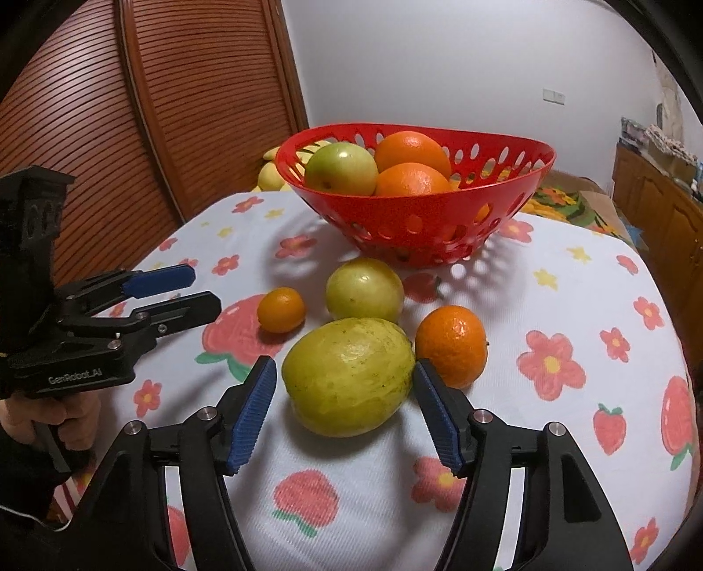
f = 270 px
Q1. What margin of depth does the spot at pixel column 424, row 109 have over the spot at pixel column 188, row 321?
1. 147 cm
2. 97 cm
A1. 1

Q2. Out of the spot at pixel column 402, row 337 and the spot at pixel column 454, row 157, which is closer in?
1. the spot at pixel column 454, row 157
2. the spot at pixel column 402, row 337
A2. 2

Q3. What's the distance to the spot at pixel column 409, row 144 from the camera position?
1. 35 cm
2. 16 cm
3. 23 cm
4. 53 cm
A3. 3

Q4. Is it more than 20 cm from the camera to the spot at pixel column 369, row 470?
1. Yes
2. No
A4. 2

Q5. Does the spot at pixel column 224, row 222 fall at a range of less than 70 cm from the camera?
1. No
2. Yes
A5. 2

Q6. How far does the spot at pixel column 188, row 321 sit from the spot at pixel column 409, row 144?
1. 44 cm
2. 13 cm
3. 24 cm
A6. 3

Q7. Could you tell me how far apart the spot at pixel column 402, row 337 and the spot at pixel column 424, row 109 really are?
1. 102 cm
2. 208 cm
3. 25 cm
4. 50 cm
A7. 2

Q8. How far is the spot at pixel column 369, row 470 away from the spot at pixel column 454, row 157?
1. 5 cm
2. 10 cm
3. 18 cm
4. 33 cm
A8. 4

